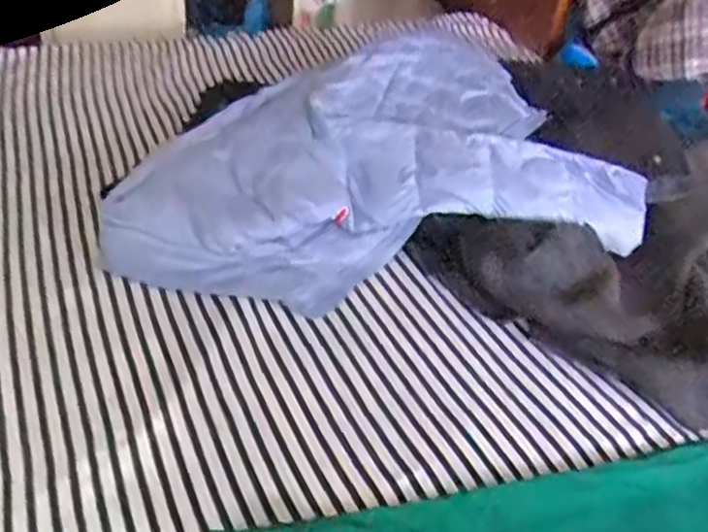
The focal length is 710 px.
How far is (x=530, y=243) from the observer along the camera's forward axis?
87.3 cm

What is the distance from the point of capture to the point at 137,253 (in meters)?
0.903

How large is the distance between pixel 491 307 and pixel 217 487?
40.3cm

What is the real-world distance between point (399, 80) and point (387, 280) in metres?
0.354

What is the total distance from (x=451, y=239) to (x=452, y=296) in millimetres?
78

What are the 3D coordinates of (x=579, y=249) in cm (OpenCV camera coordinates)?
(27.4, -2.1, 86.5)

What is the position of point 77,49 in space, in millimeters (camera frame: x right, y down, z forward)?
(-548, -427, 1407)

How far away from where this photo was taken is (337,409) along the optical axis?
0.750 m

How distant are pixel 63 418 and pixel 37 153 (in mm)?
533

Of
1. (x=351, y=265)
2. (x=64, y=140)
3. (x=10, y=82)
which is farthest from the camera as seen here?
(x=10, y=82)

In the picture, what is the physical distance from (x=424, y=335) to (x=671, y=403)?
27.9 cm

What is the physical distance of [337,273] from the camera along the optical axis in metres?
0.925

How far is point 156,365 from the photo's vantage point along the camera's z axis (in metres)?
0.783

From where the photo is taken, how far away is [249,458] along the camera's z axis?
0.696 meters

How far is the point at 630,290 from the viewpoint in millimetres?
853

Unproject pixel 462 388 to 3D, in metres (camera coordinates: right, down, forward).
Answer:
(0.118, 0.133, 0.774)

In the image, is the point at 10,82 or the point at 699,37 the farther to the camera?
the point at 699,37

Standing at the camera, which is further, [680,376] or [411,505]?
[680,376]

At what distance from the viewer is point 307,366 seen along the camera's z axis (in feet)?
2.621

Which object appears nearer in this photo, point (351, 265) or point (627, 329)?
point (627, 329)

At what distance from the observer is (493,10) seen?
2750 mm

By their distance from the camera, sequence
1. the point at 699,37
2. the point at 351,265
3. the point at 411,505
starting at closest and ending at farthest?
1. the point at 411,505
2. the point at 351,265
3. the point at 699,37

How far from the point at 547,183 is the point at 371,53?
39.4 centimetres
